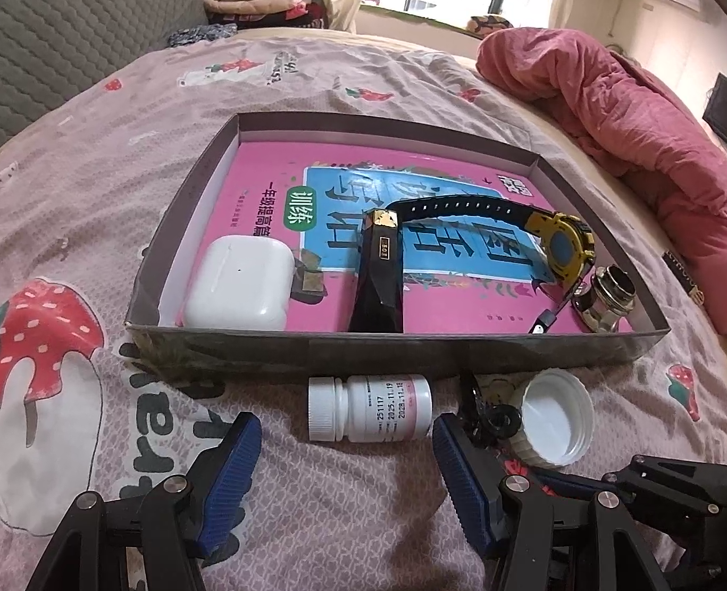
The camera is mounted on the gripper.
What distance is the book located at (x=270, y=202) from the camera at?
19.9 centimetres.
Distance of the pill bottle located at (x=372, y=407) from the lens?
11.2 centimetres.
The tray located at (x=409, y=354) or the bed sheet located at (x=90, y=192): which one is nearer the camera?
The tray.
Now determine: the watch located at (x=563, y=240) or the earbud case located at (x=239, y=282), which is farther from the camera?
The watch.
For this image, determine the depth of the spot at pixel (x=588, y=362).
15.8 centimetres.
